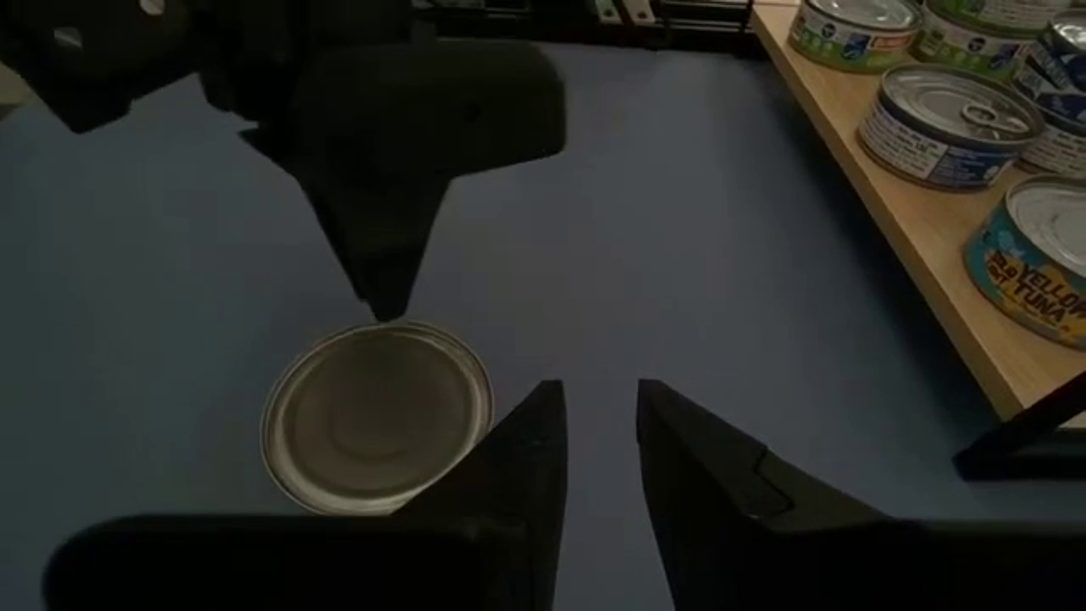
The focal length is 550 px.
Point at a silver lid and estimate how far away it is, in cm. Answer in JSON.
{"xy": [379, 413], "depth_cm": 21.9}
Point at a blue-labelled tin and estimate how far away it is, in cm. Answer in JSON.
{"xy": [1027, 245], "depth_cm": 23.3}
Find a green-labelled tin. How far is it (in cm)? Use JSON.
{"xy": [850, 34], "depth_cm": 38.1}
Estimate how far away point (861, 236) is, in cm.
34.7
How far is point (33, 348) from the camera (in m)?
0.250
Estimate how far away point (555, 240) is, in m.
0.323
